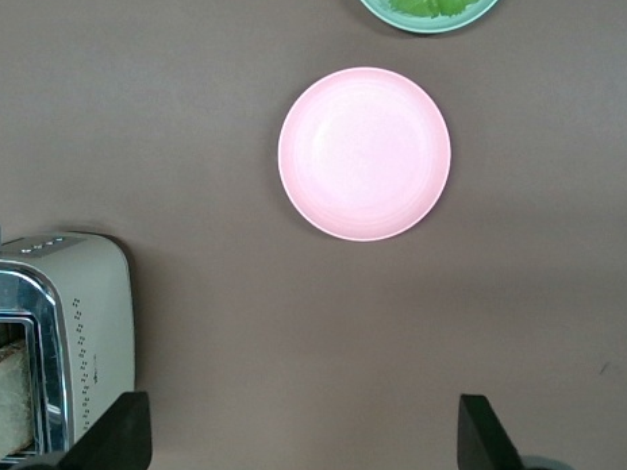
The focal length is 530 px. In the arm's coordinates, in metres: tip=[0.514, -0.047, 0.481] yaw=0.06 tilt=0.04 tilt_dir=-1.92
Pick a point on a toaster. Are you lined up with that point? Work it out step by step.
Toaster: pixel (54, 291)
Going straight down, the gripper lands at: (334, 234)
Gap right in the picture ≈ -0.257 m
Gap up in the picture ≈ -0.031 m
Picture right, in the arm's axes = (cos(yaw), sin(yaw)) = (cos(0.06), sin(0.06)) = (0.998, 0.060)
Picture up, in the arm's axes = (-sin(yaw), cos(yaw)) = (-0.060, 0.998)
Move = gap right × picture right + gap up × picture up = -0.257 × (0.998, 0.060) + (-0.031) × (-0.060, 0.998) = (-0.255, -0.046) m
Target = tip + move = (0.514, -0.047) + (-0.255, -0.046) = (0.259, -0.093) m
Distance to move = √((-0.255)² + (-0.046)²) = 0.259 m
Lined up (within 0.02 m)? 0.259 ≥ 0.02, so no
